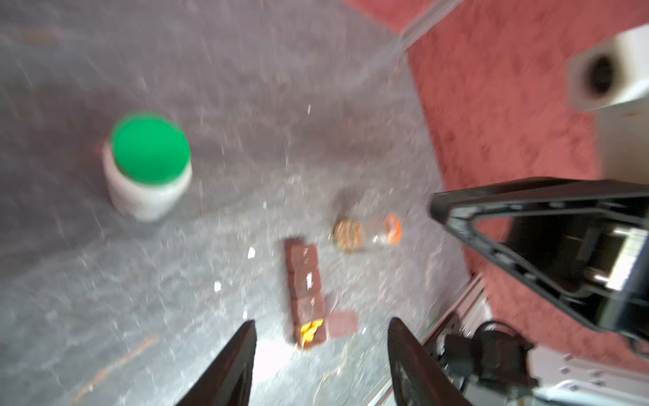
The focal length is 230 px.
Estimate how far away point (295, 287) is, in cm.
27.7
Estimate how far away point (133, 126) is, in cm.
13.7
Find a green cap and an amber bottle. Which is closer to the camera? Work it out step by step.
Green cap: pixel (150, 164), depth ≈ 13.9 cm
Amber bottle: pixel (365, 232), depth ≈ 31.4 cm
Compare the depths: 13.9 < 31.4
Closer to the camera: green cap
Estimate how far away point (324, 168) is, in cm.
38.2
